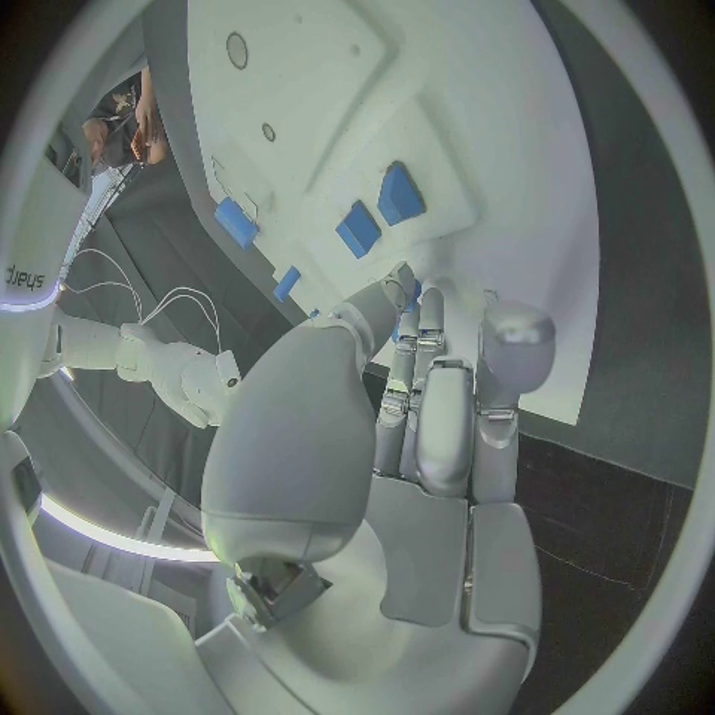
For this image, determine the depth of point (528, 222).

6.1cm

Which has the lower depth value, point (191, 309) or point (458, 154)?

point (458, 154)

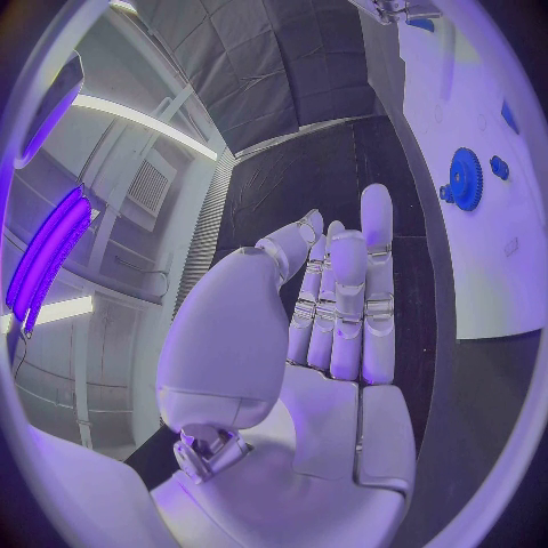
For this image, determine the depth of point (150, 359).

111.9cm

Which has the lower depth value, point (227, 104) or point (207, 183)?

point (227, 104)

